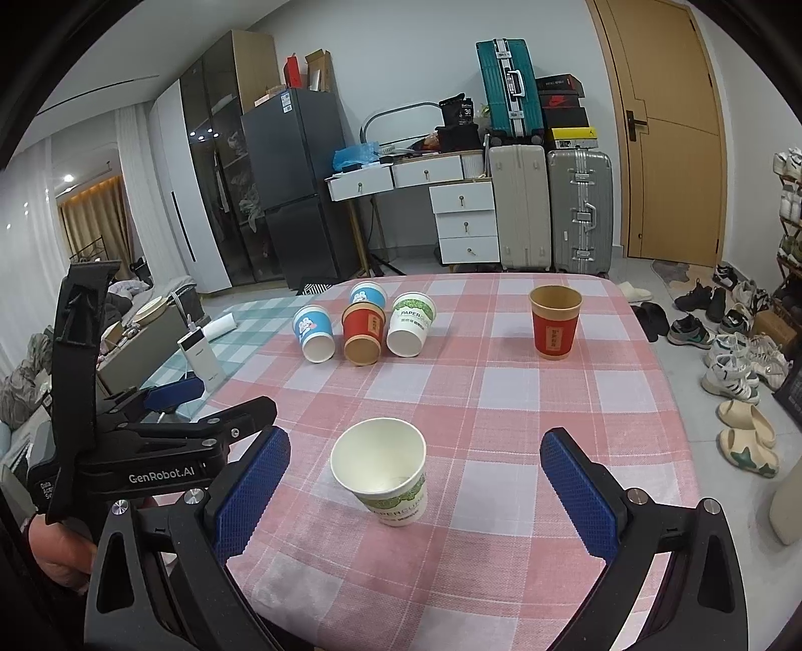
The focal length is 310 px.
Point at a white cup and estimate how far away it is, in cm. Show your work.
Position in the image: (413, 310)
Edge pixels: (405, 357), (418, 292)
Size in pixels = sqrt((418 - 405)^2 + (357 - 292)^2) = 66 px
Actual size ≈ 10.4 cm
Distance from the camera = focal length * actual size / size in pixels = 310 * 10.4 / 66 = 48.8 cm
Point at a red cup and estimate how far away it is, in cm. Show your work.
Position in the image: (363, 319)
Edge pixels: (357, 365), (366, 302)
Size in pixels = sqrt((366 - 357)^2 + (365 - 302)^2) = 64 px
Actual size ≈ 10.2 cm
Distance from the camera = focal length * actual size / size in pixels = 310 * 10.2 / 64 = 49.4 cm
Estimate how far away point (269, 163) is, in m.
1.669
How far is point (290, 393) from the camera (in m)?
0.442
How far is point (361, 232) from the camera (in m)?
2.098
